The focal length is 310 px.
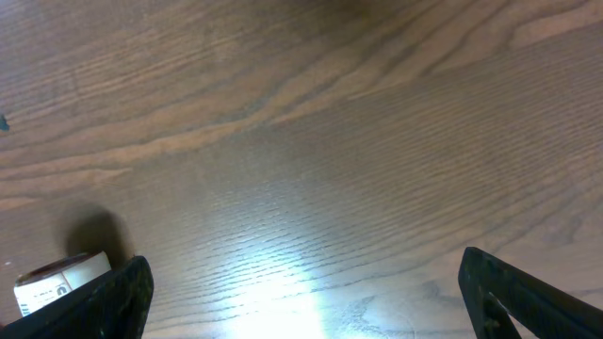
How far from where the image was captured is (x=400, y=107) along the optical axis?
270 mm

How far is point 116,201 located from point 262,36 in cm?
21.1

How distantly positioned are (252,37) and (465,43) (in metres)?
0.187

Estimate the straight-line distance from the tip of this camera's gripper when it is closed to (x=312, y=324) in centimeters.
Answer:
22.6

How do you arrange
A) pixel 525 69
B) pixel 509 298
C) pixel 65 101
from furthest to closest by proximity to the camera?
pixel 65 101 → pixel 525 69 → pixel 509 298

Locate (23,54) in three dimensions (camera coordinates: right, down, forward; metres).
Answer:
(-0.267, -0.110, 0.293)

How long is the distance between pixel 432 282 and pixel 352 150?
142mm

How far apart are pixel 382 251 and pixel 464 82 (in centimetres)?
16.7

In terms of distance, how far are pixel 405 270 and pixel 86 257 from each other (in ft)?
0.946

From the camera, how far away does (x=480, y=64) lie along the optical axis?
262mm

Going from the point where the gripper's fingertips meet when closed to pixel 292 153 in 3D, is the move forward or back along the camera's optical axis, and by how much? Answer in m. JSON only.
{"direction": "forward", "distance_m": 0.185}

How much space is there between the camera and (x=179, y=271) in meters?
0.297

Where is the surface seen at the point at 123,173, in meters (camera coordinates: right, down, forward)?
(-0.169, 0.005, 0.294)

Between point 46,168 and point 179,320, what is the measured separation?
20.0 centimetres

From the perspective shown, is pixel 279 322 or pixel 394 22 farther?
pixel 279 322

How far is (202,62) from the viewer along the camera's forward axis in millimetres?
280

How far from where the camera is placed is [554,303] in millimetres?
62

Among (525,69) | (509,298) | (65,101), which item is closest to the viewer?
(509,298)

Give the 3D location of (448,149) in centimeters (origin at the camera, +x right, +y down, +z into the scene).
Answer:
(13.3, -1.7, 26.9)

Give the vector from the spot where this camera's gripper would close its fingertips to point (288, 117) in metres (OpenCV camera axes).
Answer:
(-0.009, -0.081, 0.183)

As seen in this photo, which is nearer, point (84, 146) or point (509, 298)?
point (509, 298)

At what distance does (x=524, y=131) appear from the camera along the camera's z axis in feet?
0.864

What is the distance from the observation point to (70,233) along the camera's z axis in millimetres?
302

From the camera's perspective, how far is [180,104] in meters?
0.285

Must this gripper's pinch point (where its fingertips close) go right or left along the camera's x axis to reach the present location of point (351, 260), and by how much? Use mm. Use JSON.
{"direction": "right", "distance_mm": 49}

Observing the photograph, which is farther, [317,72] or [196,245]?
[196,245]

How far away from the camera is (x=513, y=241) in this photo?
27.0cm
